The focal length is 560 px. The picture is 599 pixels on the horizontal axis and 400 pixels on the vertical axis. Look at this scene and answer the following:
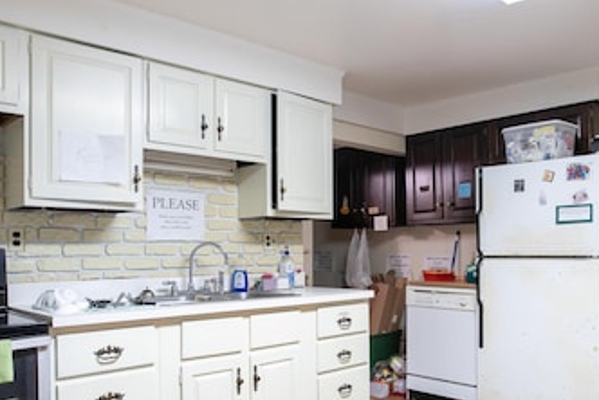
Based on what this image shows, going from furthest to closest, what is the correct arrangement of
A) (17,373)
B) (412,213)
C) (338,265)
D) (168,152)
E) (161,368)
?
(338,265)
(412,213)
(168,152)
(161,368)
(17,373)

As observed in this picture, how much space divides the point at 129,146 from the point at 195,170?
0.58 metres

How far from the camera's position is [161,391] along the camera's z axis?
8.10ft

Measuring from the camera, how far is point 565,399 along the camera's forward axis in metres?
3.19

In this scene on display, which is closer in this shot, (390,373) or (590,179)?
(590,179)

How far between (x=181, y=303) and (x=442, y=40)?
205cm

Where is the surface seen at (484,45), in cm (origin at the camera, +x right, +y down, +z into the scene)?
(109, -89, 332)

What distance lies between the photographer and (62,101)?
8.71 ft

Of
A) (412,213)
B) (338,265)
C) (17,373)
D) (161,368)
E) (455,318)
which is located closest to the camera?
(17,373)

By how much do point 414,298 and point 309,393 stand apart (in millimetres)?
1417

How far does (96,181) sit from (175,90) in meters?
0.66

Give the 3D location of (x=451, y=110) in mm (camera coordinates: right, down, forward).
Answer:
(1227, -700, 4500)

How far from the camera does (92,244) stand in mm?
2940

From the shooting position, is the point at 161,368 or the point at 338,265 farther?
the point at 338,265

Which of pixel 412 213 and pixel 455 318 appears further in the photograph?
pixel 412 213

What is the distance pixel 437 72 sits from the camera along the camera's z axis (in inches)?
151

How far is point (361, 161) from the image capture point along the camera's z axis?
5.18 meters

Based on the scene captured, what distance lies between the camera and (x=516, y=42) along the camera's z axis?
3254 mm

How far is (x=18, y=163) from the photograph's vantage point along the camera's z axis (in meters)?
2.59

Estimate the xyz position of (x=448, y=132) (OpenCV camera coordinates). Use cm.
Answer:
(120, -53, 450)

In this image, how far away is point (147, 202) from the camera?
3.16 metres

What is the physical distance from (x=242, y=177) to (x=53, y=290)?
131cm

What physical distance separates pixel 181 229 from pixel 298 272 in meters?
0.90
